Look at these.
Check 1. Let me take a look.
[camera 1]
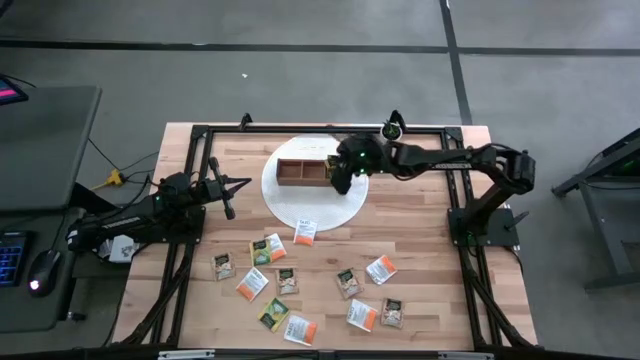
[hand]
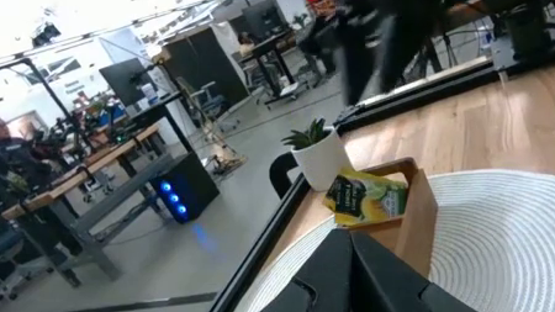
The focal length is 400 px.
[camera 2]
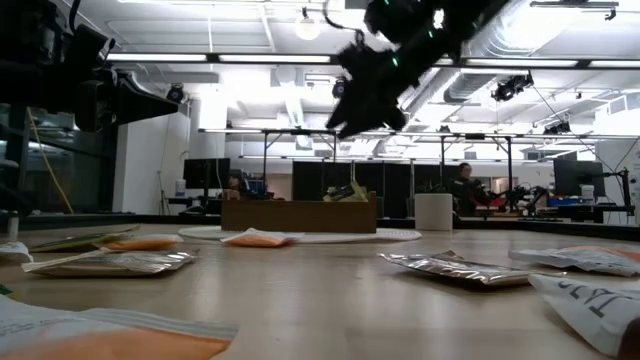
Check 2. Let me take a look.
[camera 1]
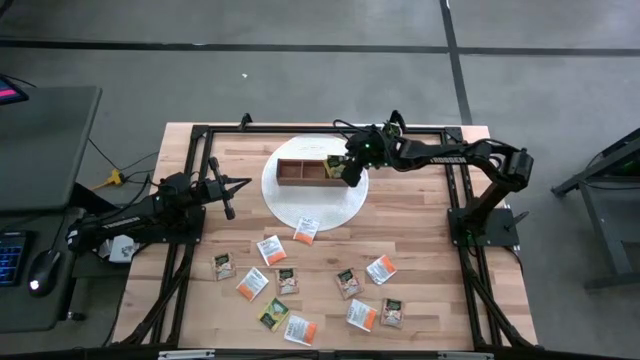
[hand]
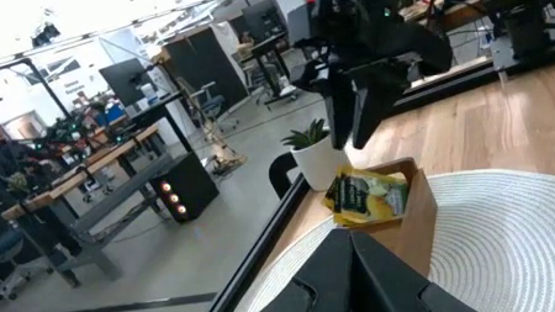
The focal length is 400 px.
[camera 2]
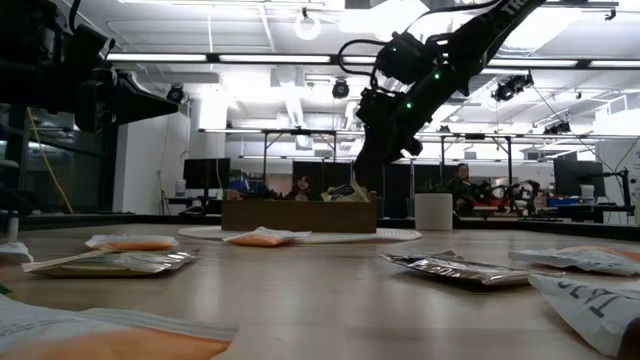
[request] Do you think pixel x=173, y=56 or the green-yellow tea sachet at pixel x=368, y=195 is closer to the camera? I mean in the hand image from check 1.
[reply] The green-yellow tea sachet at pixel x=368, y=195
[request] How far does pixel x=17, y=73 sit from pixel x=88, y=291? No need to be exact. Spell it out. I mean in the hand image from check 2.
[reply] Two hundred thirty-nine centimetres
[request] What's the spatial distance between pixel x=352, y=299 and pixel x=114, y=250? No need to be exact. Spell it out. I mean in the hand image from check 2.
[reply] Three hundred ninety-six centimetres
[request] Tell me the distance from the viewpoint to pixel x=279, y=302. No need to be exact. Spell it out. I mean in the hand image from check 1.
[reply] Six centimetres
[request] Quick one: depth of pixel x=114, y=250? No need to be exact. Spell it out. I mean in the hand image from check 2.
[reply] Three hundred sixty-seven centimetres
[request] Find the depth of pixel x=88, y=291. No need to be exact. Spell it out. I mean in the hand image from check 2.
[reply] Three hundred six centimetres
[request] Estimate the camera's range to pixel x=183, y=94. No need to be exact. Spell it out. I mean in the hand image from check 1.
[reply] Four hundred fifty-four centimetres
